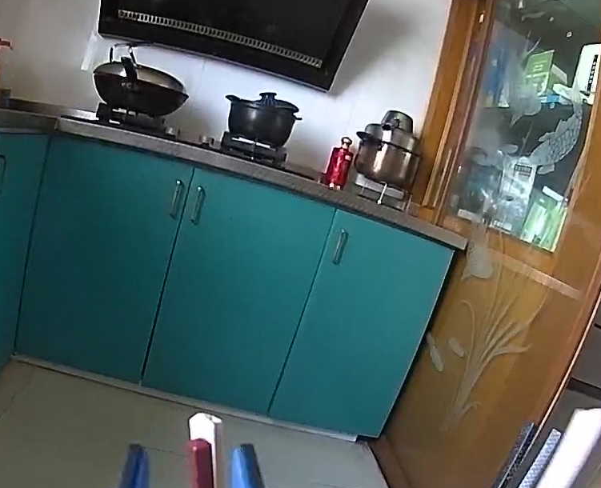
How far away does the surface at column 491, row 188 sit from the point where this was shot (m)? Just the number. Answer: 1.51
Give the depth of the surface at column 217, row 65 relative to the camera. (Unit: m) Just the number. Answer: 1.78
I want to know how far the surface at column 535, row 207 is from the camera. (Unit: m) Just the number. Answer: 1.28
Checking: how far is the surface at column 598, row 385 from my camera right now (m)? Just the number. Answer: 1.58
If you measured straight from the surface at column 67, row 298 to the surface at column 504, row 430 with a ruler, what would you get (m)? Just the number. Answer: 1.27
